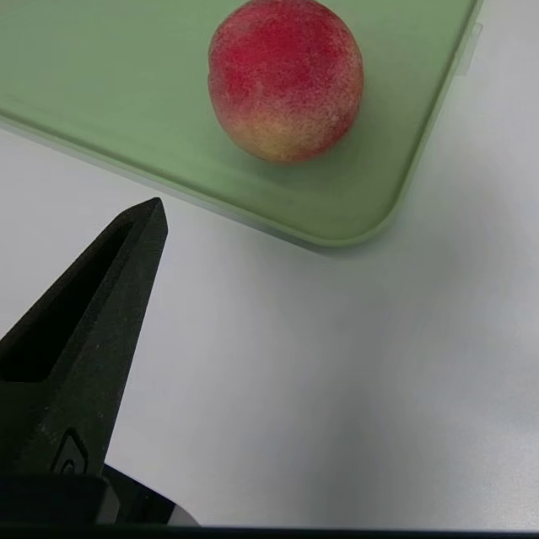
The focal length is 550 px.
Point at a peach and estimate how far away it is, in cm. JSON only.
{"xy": [285, 59], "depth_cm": 22.3}
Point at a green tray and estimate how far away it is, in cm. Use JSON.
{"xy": [45, 25], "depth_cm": 33.4}
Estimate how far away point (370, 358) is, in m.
0.264
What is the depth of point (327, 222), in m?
0.279
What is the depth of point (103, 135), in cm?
31.2
